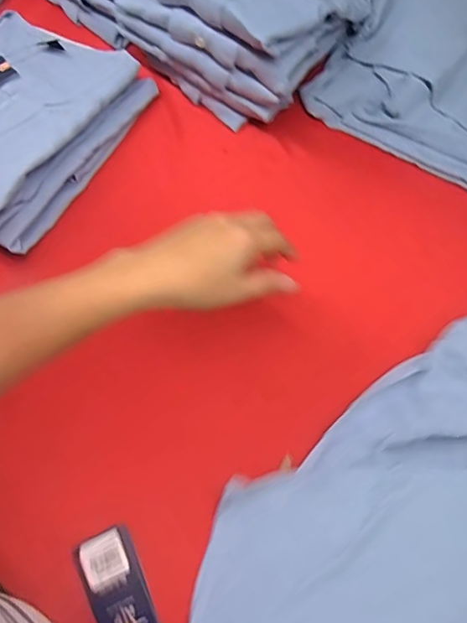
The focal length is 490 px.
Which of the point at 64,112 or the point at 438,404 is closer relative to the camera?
the point at 438,404

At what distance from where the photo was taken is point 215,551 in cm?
41.1

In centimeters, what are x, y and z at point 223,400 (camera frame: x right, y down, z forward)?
(-1.1, 8.3, 47.4)

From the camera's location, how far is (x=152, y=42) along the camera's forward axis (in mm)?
507

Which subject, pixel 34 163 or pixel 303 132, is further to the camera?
pixel 303 132

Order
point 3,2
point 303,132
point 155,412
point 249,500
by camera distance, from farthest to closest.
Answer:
point 3,2 > point 303,132 > point 155,412 > point 249,500

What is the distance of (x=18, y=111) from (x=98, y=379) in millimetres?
299

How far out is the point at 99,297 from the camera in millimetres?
332

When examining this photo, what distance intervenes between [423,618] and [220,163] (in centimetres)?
44.5

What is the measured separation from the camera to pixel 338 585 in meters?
0.41

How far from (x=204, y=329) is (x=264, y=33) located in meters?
0.28

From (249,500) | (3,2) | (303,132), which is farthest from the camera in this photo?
(3,2)

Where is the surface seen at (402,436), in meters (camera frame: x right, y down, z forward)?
(0.136, 0.101, 0.427)

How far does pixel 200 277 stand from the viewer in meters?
0.36

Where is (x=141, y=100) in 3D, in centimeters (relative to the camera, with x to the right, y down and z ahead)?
(-10.8, -24.7, 54.1)

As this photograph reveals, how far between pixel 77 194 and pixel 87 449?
26.7 cm

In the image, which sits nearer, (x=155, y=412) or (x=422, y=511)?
(x=422, y=511)

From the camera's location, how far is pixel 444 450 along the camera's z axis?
0.42 m

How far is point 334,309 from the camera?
1.670ft

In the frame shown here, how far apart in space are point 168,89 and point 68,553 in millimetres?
489

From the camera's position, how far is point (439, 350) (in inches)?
18.04

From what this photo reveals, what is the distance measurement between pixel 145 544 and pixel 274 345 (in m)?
0.21

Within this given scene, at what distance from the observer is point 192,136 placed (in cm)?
54.1
